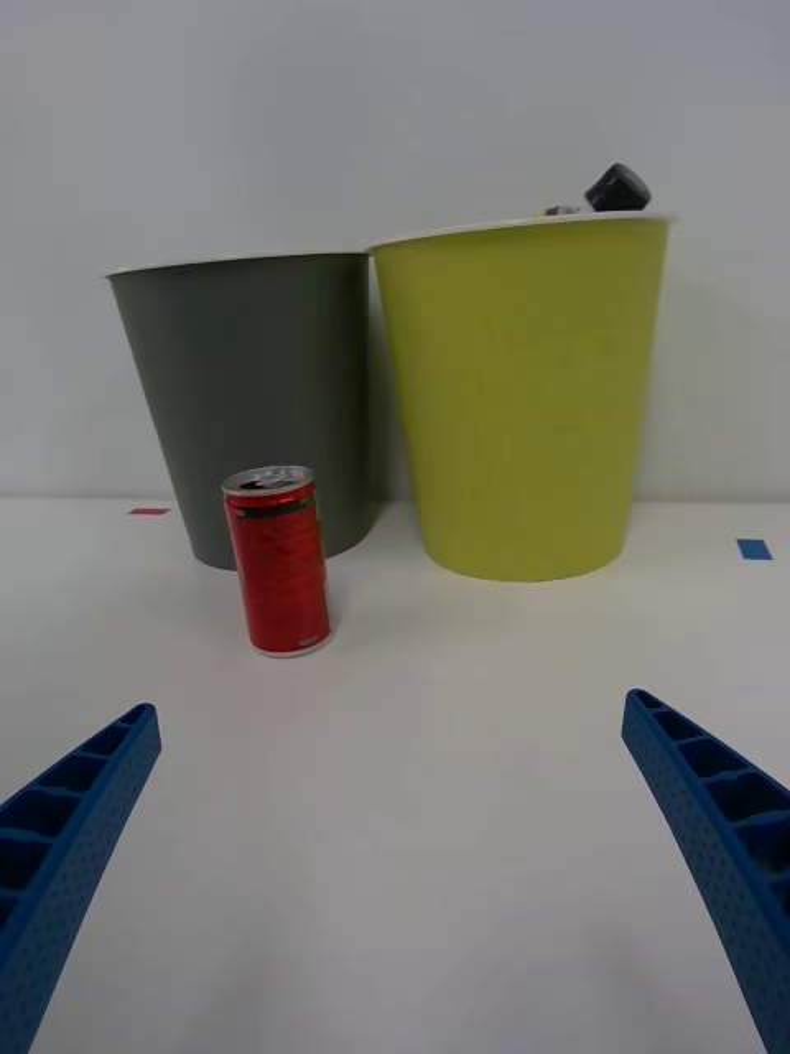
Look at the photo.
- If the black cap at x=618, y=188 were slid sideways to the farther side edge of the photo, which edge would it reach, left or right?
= left
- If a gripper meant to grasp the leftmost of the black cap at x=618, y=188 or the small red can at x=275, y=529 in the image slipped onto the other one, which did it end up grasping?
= the black cap
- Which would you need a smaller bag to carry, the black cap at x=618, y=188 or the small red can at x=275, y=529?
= the black cap
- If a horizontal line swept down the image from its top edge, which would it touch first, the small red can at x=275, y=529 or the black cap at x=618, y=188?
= the black cap
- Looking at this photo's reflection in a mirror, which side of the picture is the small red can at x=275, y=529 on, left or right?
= right
